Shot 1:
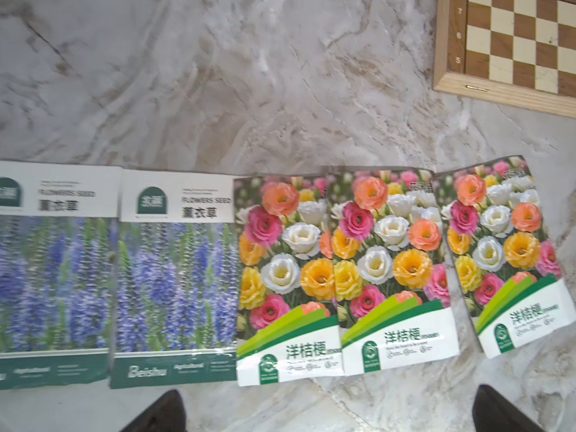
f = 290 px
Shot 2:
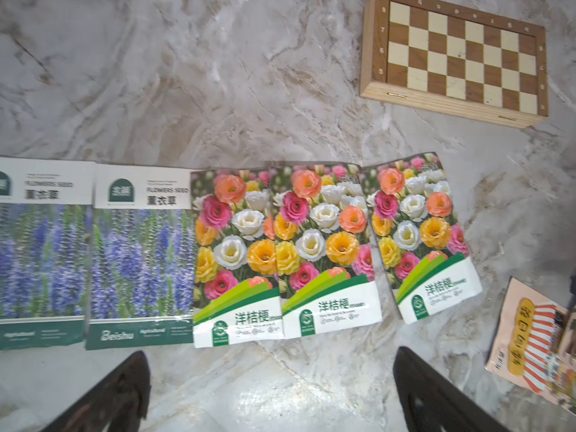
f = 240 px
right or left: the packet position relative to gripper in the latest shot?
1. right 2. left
2
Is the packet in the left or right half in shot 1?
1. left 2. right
1
